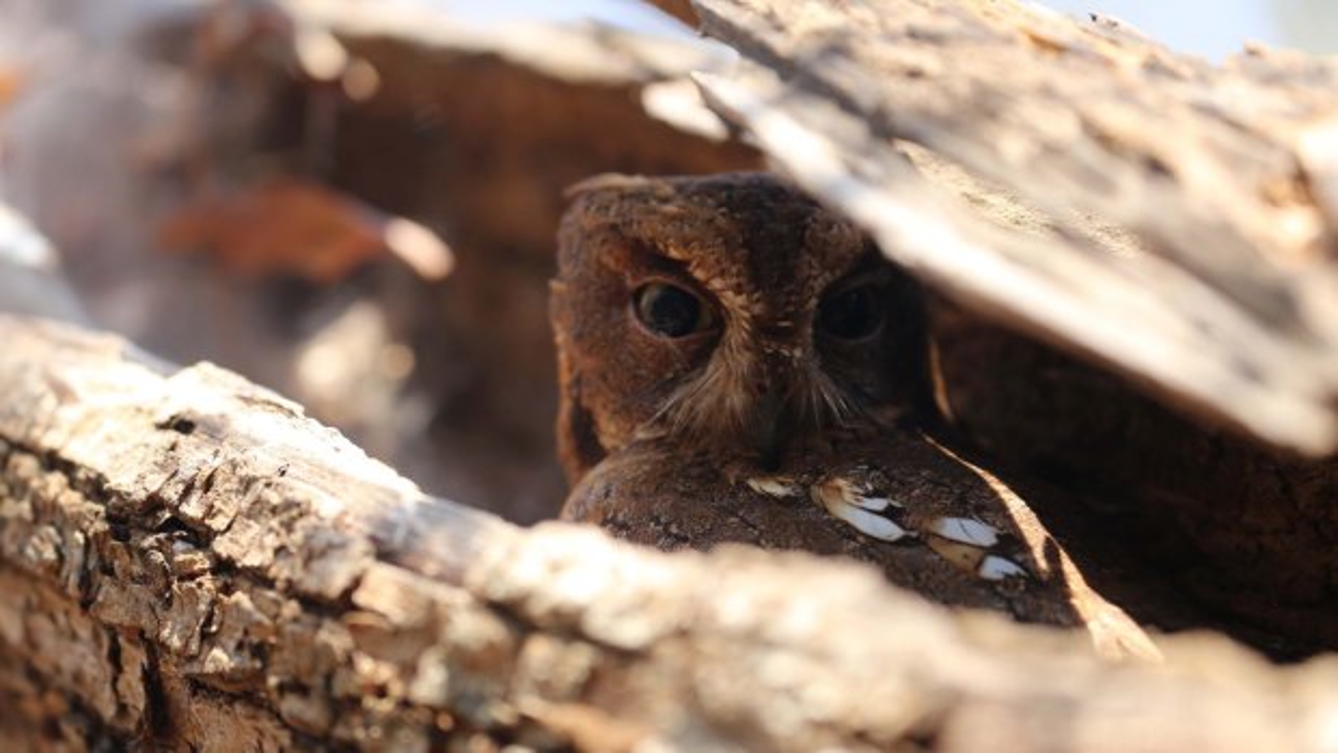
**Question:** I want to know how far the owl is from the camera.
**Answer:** 29.7 centimeters

